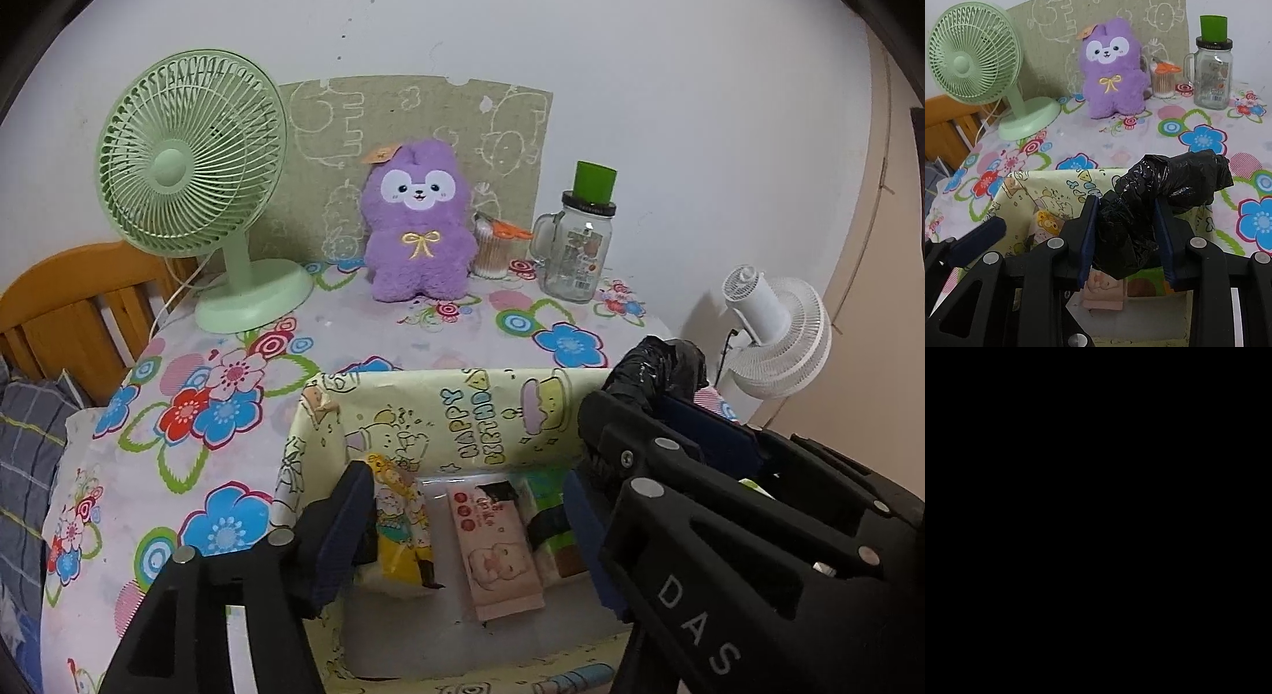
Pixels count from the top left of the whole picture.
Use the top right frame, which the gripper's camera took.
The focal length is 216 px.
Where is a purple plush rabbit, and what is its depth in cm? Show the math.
Pixel: (1110, 72)
Endpoints: (1084, 77), (1140, 62)
Apparent span = √((1140 - 1084)² + (77 - 62)²) = 58 px
Physical span ≈ 11.7 cm
Depth = focal length · physical span / apparent span = 216 · 11.7 / 58 = 43.6 cm
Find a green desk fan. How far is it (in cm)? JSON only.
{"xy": [977, 61], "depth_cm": 28.1}
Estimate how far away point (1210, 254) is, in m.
0.068
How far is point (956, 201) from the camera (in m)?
0.312
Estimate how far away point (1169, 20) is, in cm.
42.3
